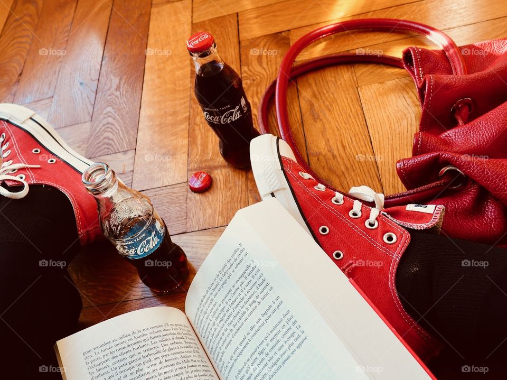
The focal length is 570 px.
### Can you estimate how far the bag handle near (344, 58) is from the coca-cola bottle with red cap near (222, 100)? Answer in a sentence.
Measured in 3D, the distance from the coca-cola bottle with red cap near (222, 100) to the bag handle near (344, 58) is 21.5 cm.

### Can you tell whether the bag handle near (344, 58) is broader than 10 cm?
Yes.

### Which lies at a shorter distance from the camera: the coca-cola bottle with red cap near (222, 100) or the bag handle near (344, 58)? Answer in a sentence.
When the coca-cola bottle with red cap near (222, 100) and the bag handle near (344, 58) are compared by distance to the camera, the closer is the coca-cola bottle with red cap.

